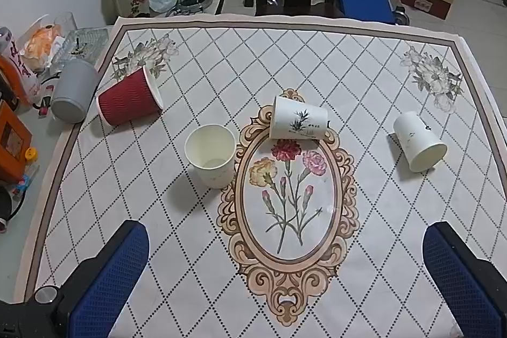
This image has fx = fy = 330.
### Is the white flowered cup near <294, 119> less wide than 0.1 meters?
Yes.

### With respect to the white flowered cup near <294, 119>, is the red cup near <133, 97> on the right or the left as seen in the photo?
Left.

